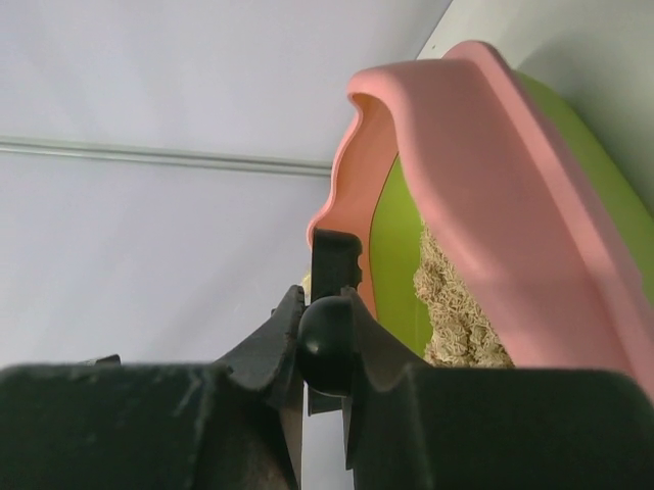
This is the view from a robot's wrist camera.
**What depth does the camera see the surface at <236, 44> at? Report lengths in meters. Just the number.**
0.565

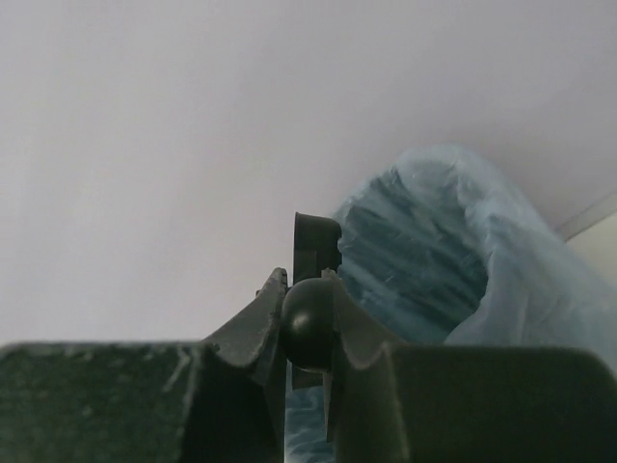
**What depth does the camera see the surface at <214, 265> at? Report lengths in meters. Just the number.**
0.528

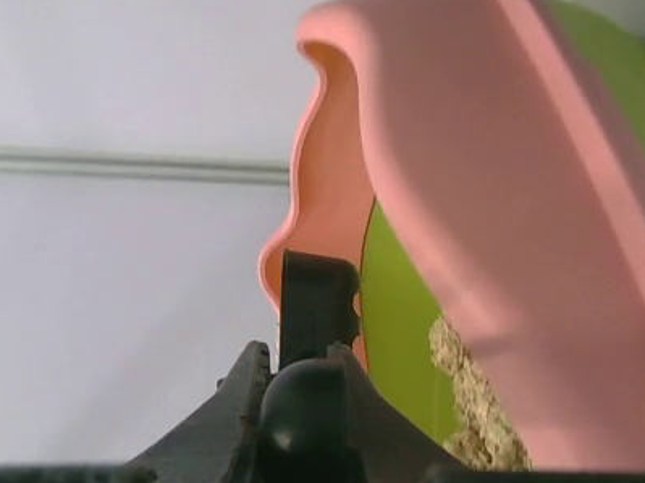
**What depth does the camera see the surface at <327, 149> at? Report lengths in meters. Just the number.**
0.381

